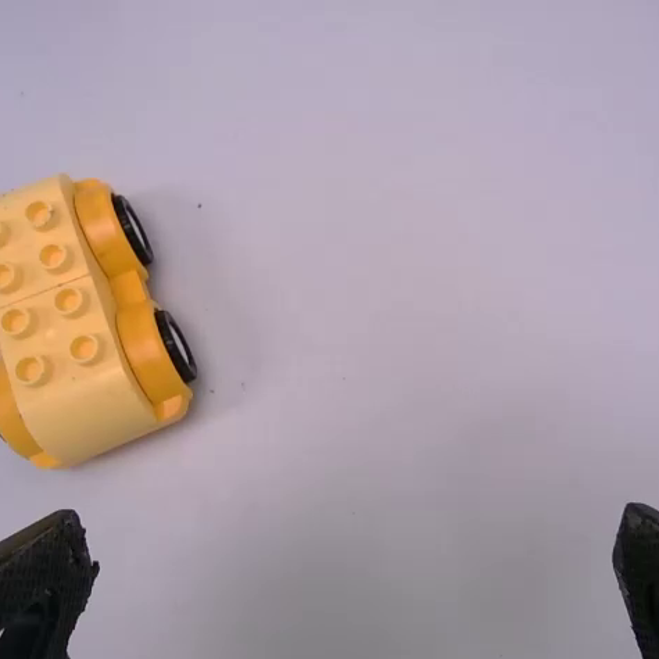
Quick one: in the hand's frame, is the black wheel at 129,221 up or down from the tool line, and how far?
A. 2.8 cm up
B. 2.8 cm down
A
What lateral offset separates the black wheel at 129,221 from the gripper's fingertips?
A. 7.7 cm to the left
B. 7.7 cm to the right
A
